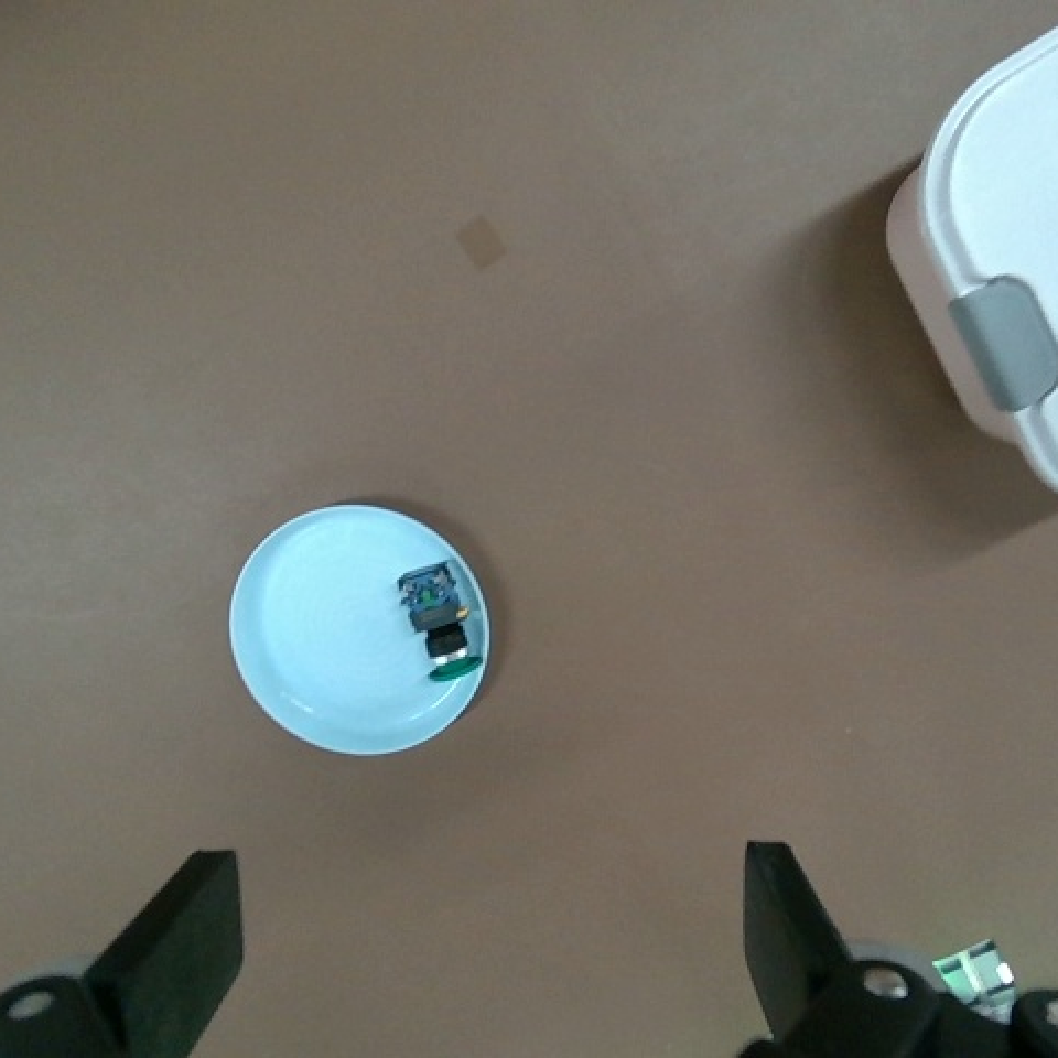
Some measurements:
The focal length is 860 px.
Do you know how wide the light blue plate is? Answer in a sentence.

It's about 0.185 m across.

